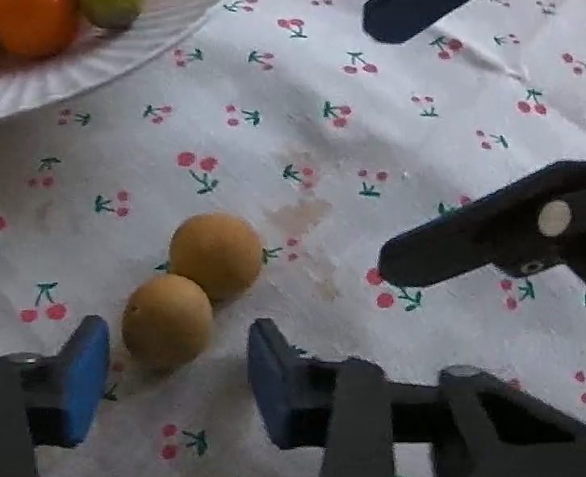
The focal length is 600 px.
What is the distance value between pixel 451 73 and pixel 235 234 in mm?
127

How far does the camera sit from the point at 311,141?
216 mm

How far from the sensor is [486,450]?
74 millimetres

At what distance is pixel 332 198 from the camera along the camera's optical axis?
7.98 inches

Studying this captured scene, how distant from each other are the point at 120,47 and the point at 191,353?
11.5 cm

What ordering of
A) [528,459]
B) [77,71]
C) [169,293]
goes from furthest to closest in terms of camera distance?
[77,71] > [169,293] > [528,459]

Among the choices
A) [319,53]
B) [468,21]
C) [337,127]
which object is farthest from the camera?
[468,21]

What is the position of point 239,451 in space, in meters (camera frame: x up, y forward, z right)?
(-0.058, 0.156, -0.013)

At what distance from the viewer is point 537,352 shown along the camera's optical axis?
0.577 ft

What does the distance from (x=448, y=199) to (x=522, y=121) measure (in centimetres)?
5.6

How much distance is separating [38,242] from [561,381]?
0.572 feet

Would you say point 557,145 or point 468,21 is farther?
point 468,21

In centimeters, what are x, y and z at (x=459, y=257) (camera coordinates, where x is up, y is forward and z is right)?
(-0.5, 13.4, 3.8)

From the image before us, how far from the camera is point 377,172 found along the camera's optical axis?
207 mm

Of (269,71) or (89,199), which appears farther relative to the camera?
(269,71)

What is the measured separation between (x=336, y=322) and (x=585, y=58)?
0.181 meters

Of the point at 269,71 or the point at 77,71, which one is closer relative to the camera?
the point at 77,71

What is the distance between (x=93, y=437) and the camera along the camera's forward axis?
0.153m

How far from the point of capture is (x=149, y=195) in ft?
0.656

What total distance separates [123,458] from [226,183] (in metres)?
0.098

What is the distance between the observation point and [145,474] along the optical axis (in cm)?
14.9

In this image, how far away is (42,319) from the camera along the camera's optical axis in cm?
17.2

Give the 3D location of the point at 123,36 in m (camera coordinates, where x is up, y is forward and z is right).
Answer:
(0.077, 0.213, -0.063)
